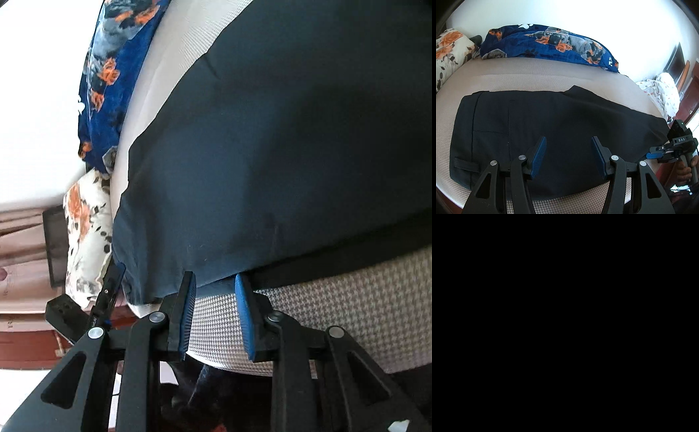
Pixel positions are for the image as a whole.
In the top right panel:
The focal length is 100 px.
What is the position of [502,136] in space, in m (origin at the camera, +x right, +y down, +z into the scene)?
(-0.103, 0.043, 0.130)

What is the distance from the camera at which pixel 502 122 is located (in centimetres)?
14.2

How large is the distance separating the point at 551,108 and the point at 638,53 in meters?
0.954

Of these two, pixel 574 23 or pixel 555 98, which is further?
pixel 574 23

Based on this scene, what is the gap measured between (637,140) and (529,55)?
0.547 meters

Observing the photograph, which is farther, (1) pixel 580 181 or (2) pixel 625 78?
(2) pixel 625 78

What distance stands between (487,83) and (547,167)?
0.288 metres

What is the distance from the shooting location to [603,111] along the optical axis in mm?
249

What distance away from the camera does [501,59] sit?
1.133ft

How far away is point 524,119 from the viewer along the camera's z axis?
0.164m

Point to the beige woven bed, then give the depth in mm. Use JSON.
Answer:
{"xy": [534, 77], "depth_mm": 312}

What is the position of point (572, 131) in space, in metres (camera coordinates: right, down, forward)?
(0.008, 0.041, 0.186)

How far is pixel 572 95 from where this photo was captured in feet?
0.871

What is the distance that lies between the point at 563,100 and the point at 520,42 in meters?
0.385

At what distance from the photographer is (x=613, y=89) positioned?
0.442 m

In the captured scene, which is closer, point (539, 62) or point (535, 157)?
point (535, 157)

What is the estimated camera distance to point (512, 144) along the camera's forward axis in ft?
0.428

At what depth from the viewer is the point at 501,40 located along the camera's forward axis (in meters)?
0.313
